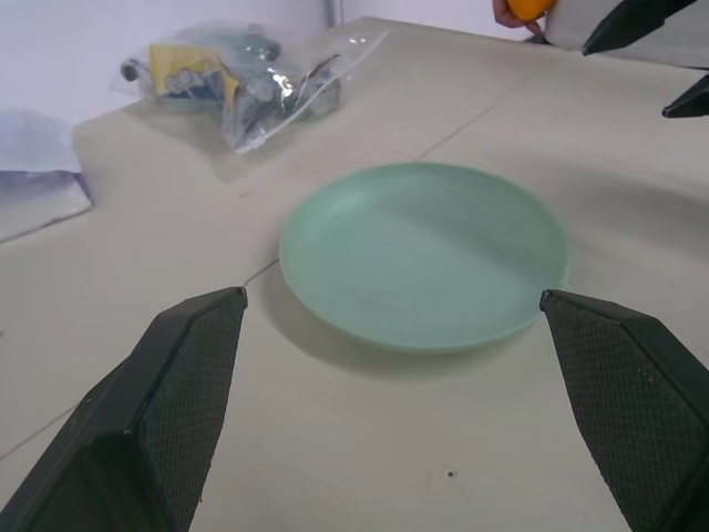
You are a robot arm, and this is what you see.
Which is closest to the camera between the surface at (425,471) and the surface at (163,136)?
the surface at (425,471)

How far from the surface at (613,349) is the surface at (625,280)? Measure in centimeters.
around 25.1 cm

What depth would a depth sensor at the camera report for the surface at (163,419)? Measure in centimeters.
around 6.3 cm

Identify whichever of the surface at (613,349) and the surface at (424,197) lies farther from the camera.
the surface at (424,197)

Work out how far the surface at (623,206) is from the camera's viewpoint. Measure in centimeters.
around 34.9 cm

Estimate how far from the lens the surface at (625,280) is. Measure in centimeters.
around 28.8 cm

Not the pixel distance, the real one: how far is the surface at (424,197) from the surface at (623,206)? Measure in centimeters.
around 15.9 cm

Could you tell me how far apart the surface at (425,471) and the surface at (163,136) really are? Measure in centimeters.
around 47.2 cm

